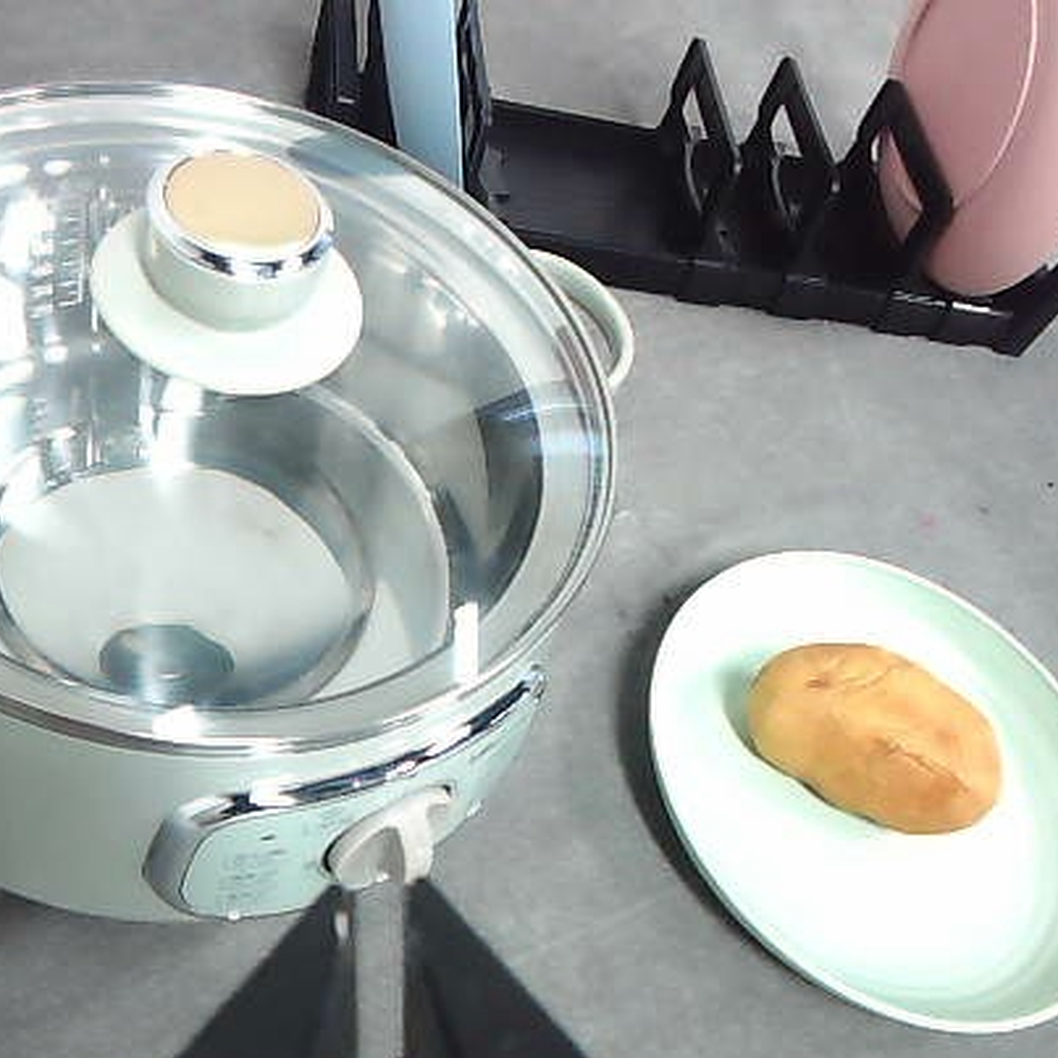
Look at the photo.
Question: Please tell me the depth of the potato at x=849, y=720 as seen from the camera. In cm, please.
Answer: 44.7

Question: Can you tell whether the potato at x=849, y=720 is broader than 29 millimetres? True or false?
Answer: True

